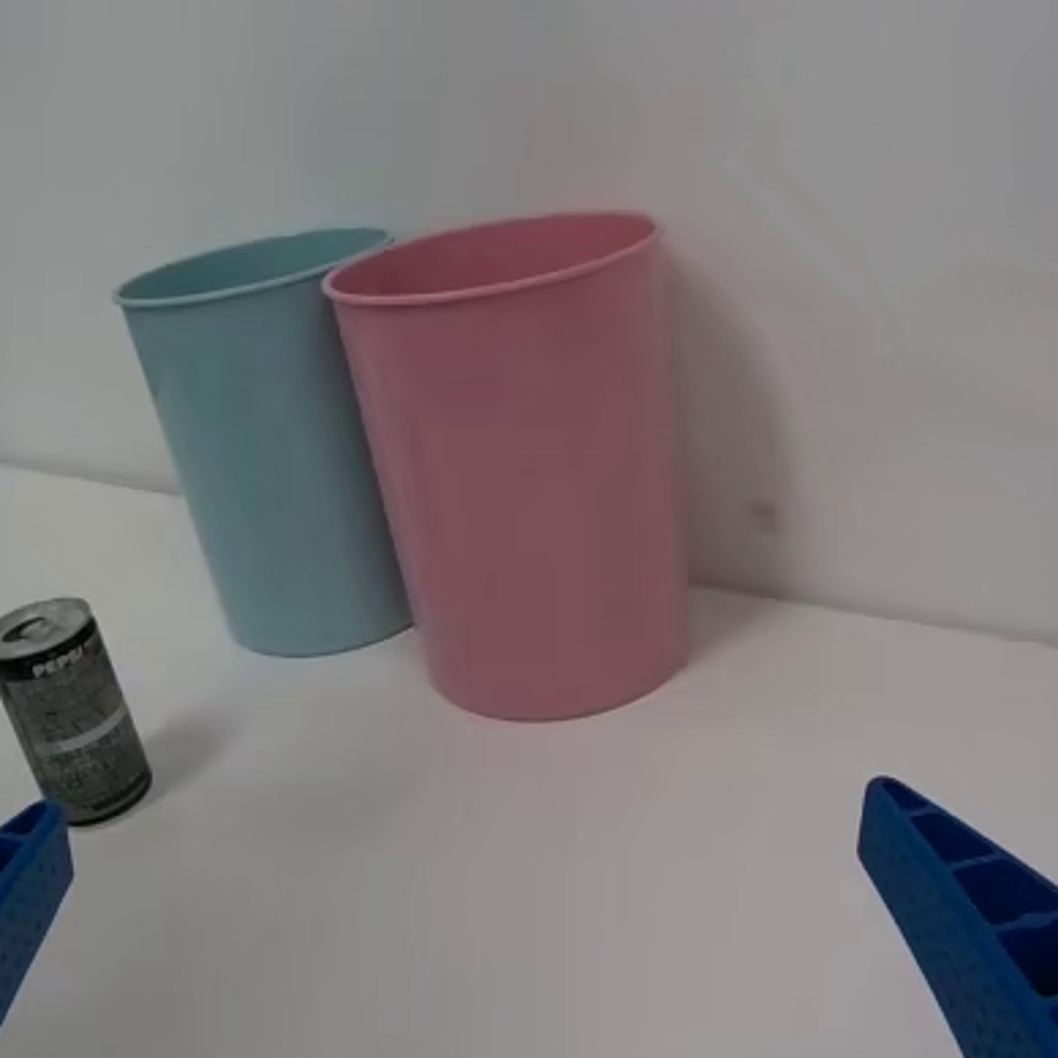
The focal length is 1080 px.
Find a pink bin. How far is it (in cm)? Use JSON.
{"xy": [531, 463], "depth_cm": 47.9}
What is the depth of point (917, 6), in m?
0.443
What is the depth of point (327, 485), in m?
0.593
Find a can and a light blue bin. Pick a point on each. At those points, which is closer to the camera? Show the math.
Can: at (66, 711), depth ≈ 49.8 cm
Light blue bin: at (270, 441), depth ≈ 57.9 cm
Depths: 49.8 < 57.9
Closer to the camera: can
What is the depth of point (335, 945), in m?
0.426
